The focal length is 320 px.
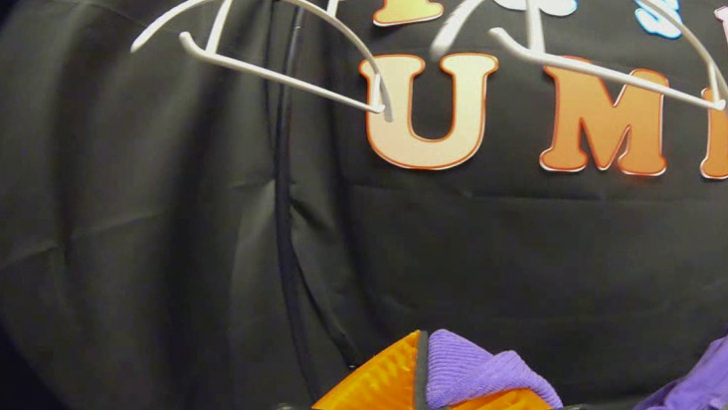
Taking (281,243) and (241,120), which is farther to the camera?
(241,120)

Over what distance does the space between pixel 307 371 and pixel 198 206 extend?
0.396 meters

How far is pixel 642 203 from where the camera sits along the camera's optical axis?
1.777ft

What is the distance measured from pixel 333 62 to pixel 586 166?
0.706m

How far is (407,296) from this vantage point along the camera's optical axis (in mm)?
851

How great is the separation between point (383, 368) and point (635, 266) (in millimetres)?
826

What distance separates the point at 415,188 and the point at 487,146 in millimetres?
211

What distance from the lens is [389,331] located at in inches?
35.89

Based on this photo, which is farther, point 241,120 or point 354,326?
point 354,326

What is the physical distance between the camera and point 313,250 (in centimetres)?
87.0

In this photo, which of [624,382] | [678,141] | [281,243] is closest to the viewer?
[281,243]

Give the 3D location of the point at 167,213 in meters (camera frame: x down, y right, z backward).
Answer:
(0.023, -0.350, -0.483)

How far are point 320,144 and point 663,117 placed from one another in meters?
0.893

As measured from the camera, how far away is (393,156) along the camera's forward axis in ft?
2.503

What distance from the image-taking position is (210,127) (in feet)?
1.923

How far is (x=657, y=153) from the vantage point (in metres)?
0.497

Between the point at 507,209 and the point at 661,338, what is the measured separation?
72.8 cm

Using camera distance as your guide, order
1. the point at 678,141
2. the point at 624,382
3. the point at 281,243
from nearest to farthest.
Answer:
the point at 281,243 < the point at 678,141 < the point at 624,382

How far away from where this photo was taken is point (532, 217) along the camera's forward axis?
0.669 m

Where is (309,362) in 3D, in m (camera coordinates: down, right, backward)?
(0.225, -0.079, -0.356)

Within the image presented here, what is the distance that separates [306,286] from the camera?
84.3 centimetres

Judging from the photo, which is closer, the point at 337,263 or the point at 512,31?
the point at 512,31

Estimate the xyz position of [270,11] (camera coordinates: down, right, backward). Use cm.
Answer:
(-60.6, -30.7, -72.8)
